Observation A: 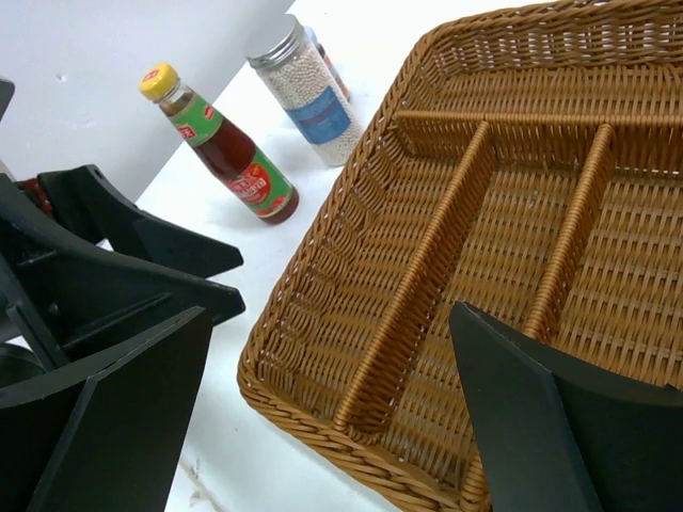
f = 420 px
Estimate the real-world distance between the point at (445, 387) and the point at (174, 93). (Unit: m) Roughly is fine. About 0.32 meters.
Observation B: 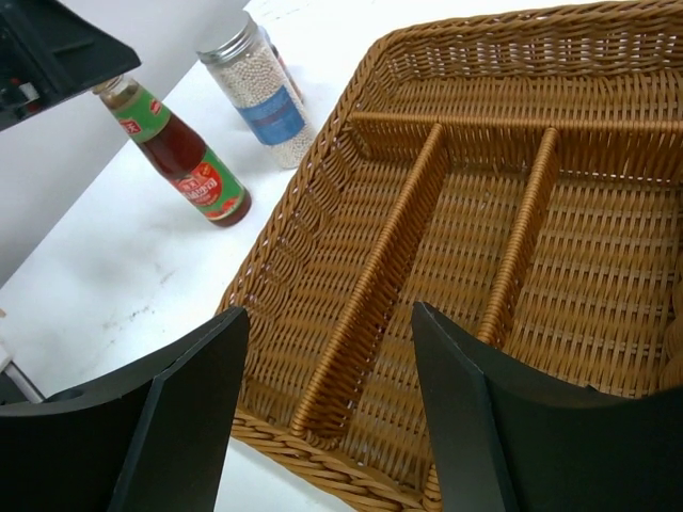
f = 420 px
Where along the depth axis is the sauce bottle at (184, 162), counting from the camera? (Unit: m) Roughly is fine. About 0.38 meters.
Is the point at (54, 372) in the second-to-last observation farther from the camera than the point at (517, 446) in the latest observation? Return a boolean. True
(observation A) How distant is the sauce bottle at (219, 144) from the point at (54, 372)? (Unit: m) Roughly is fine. About 0.33 meters.
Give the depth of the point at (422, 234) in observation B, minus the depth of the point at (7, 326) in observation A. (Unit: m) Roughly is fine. 0.13 meters.
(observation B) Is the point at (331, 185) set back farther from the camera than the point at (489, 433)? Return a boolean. True
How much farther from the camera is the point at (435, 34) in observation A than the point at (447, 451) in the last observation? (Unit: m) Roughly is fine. 0.31 meters.
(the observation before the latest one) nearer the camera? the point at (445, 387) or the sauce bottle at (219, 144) The point at (445, 387).
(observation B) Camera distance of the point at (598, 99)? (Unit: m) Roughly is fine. About 0.35 meters.
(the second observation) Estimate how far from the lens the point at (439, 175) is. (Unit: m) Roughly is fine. About 0.35 meters.
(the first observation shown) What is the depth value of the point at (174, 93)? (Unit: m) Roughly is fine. About 0.35 meters.
